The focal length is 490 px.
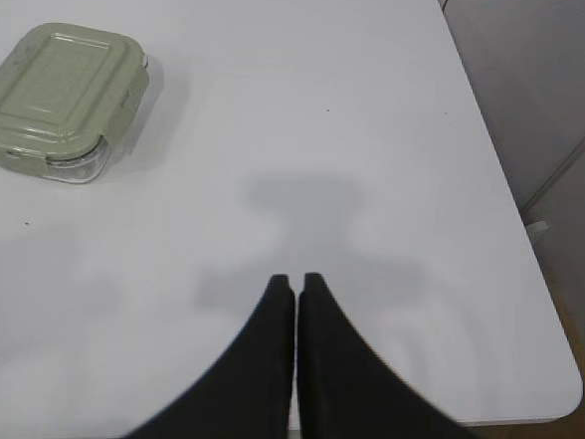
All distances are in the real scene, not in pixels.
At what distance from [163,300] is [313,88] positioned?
0.261 metres

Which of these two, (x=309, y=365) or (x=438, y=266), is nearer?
(x=309, y=365)

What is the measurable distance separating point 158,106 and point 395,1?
0.330 m

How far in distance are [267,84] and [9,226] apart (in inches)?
10.19

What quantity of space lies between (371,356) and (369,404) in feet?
0.047

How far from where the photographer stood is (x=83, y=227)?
1.223 ft

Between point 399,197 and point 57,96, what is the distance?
28.4 cm

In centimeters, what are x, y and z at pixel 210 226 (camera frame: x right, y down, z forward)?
(-6.5, 0.5, 38.8)

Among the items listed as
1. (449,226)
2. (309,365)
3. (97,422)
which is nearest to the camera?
(309,365)

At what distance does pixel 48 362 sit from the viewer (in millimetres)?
319

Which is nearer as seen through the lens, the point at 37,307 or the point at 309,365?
the point at 309,365

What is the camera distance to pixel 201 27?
517mm

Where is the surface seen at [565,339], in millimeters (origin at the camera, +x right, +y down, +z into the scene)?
(208, 91, 374)

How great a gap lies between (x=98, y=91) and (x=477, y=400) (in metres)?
0.352

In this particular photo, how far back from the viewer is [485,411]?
33.7 centimetres

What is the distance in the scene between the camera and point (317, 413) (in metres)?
0.069

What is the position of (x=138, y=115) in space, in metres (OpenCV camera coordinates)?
(-0.138, -0.093, 0.439)

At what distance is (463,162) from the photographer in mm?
461

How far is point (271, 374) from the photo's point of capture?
0.253 ft

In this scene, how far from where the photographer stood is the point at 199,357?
0.332 meters

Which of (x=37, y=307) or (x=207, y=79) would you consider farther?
(x=207, y=79)

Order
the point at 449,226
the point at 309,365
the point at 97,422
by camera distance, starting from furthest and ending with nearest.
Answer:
1. the point at 449,226
2. the point at 97,422
3. the point at 309,365

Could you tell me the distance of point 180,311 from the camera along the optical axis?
1.140 ft
